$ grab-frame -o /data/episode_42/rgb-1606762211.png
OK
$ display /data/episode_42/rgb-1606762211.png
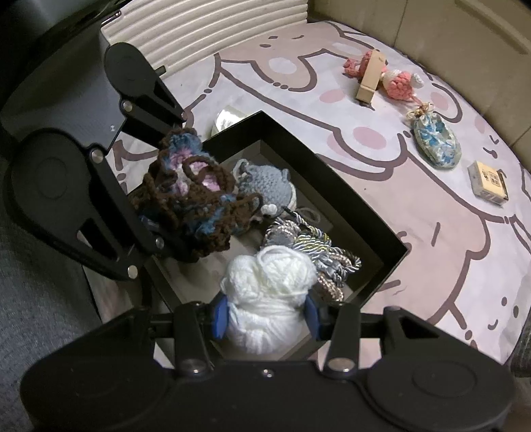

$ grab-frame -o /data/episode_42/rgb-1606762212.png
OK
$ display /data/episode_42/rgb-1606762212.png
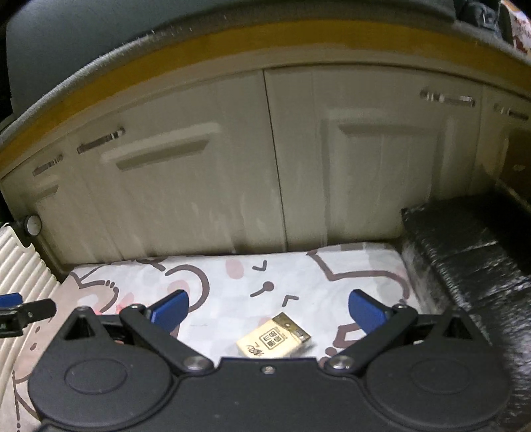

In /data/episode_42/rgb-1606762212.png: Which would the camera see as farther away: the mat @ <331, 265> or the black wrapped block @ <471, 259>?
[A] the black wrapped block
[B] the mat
B
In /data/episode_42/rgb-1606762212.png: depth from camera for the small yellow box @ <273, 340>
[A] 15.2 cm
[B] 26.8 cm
B
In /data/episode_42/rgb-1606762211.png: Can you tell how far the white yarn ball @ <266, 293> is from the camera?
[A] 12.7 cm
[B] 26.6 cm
A
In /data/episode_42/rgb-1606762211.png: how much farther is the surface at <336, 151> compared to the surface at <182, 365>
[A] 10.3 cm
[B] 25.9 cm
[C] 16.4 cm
B
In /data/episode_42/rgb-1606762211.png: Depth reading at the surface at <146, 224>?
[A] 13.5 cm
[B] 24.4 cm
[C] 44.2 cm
A
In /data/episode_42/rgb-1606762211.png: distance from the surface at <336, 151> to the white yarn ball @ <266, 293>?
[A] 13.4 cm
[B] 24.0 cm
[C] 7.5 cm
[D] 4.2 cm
B
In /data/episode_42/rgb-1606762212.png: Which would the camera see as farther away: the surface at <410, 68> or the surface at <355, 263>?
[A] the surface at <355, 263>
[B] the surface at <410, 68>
A
